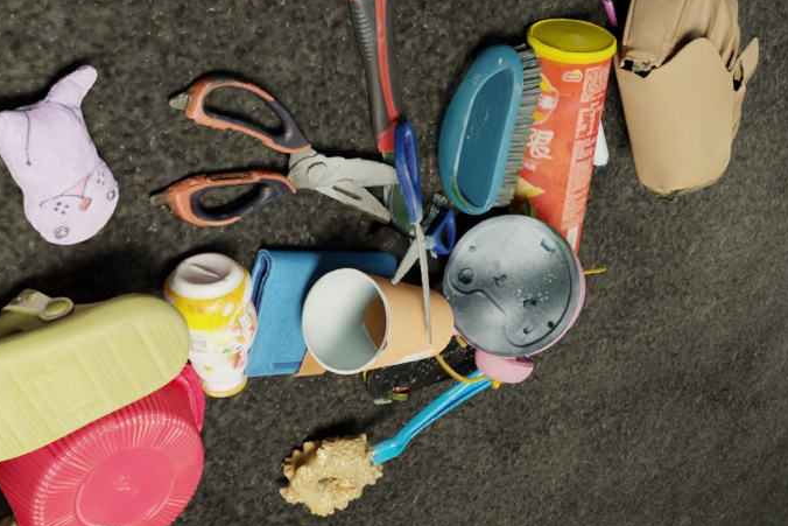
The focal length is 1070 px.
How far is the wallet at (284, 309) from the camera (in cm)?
86.2
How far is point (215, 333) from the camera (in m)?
0.753
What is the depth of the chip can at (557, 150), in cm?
91.3
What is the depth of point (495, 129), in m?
0.828
